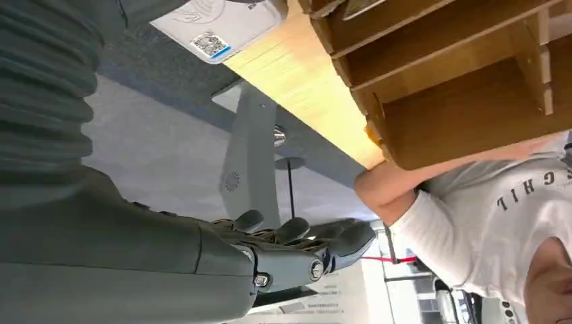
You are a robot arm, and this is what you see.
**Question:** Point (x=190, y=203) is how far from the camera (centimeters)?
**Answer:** 352.1

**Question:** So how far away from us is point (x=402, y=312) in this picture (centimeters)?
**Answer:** 534.4

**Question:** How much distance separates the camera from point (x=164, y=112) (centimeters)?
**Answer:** 167.3

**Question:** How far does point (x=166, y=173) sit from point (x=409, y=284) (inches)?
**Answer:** 194.1

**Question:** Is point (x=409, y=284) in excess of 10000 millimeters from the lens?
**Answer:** No

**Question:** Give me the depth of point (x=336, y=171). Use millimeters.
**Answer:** 2923

